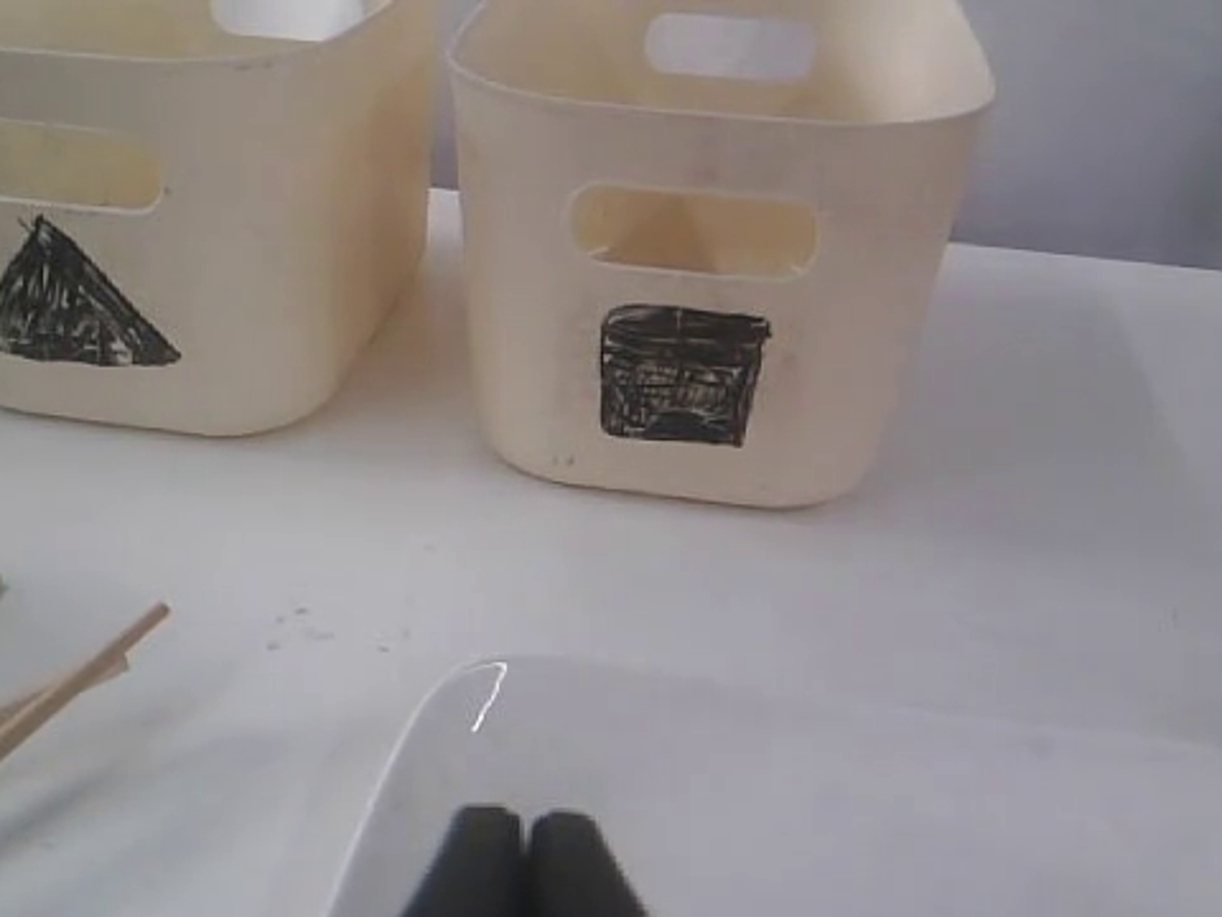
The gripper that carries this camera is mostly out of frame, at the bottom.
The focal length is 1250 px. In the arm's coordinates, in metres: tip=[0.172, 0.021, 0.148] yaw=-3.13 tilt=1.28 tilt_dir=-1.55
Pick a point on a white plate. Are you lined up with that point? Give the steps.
White plate: pixel (859, 892)
Going straight down, the gripper lands: below the picture
Gap right in the picture: about 0.087 m
Gap up in the picture: about 0.132 m
Picture right, in the arm's axes = (cos(yaw), sin(yaw)) = (cos(-3.13), sin(-3.13)) = (-1.000, -0.012)
Picture up, in the arm's axes = (-sin(yaw), cos(yaw)) = (0.012, -1.000)
Move = gap right * picture right + gap up * picture up = 0.087 * (-1.000, -0.012) + 0.132 * (0.012, -1.000) = (-0.085, -0.133) m
Goal = tip + move = (0.172, 0.021) + (-0.085, -0.133) = (0.087, -0.112) m
Length of the move = sqrt((-0.085)^2 + (-0.133)^2) = 0.158 m
Lined up (within 0.02 m)? 0.158 >= 0.02, so no
